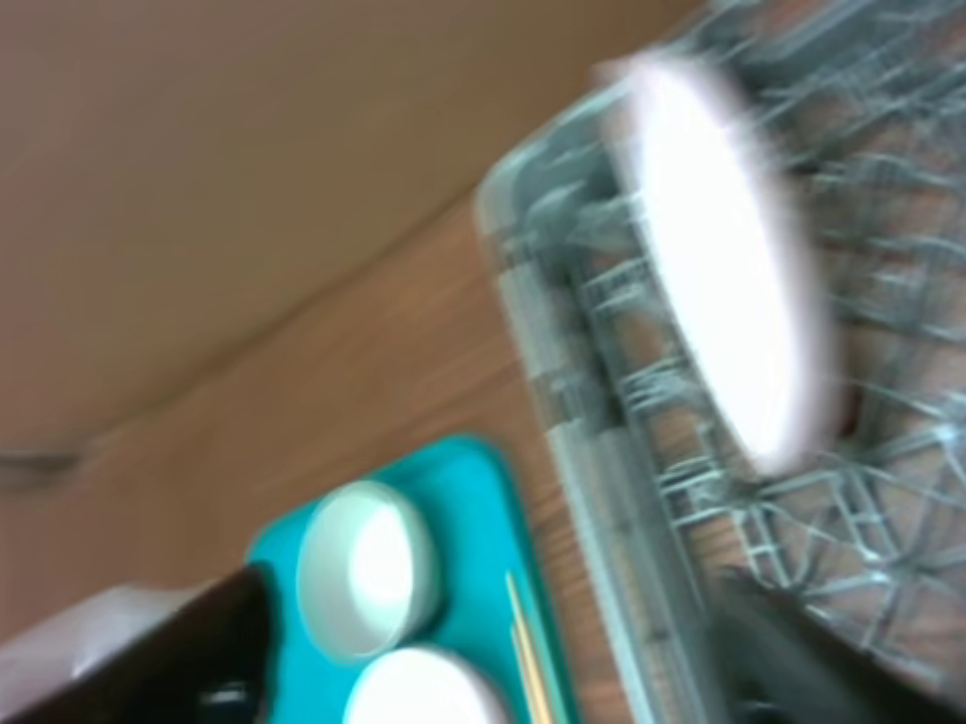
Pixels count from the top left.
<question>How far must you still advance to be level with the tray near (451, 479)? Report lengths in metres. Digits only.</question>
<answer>0.335</answer>
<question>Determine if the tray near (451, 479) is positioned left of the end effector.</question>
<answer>yes</answer>
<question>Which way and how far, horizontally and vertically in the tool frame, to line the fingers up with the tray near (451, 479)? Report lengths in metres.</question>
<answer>left by 0.033; down by 0.213</answer>
